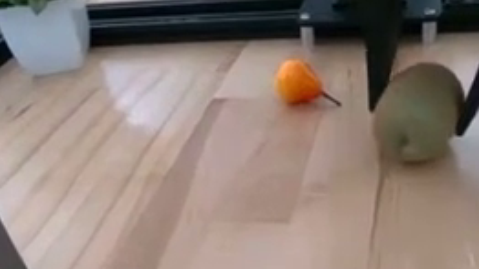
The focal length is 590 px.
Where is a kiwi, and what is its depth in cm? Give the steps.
Location: (421, 110)
Endpoints: (418, 63), (418, 161)
Span in the image = 161 - 63 = 98 px
True span: about 6.0 cm
Depth = focal length * true span / span in the image = 590 * 6.0 / 98 = 36.1 cm
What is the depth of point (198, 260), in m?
0.324
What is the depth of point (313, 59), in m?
0.515
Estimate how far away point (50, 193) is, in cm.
39.6
